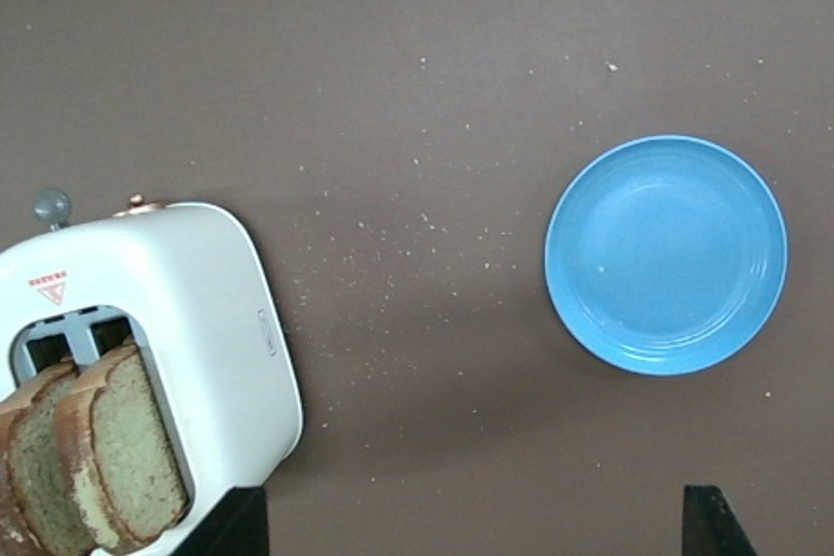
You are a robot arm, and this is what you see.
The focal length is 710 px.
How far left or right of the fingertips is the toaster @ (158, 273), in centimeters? left by 21.7
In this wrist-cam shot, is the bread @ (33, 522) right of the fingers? Nope
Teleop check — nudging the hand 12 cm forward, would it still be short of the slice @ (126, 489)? Yep
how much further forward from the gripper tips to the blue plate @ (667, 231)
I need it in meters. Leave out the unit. 0.428
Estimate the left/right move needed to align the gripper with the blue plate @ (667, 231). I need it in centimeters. right by 13.1
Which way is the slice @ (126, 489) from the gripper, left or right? left
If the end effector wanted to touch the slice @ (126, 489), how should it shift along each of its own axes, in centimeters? left by 21.1, then down by 9.9, then forward by 21.6
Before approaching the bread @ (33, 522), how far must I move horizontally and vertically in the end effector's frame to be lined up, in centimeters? left by 25.3, then down by 11.1
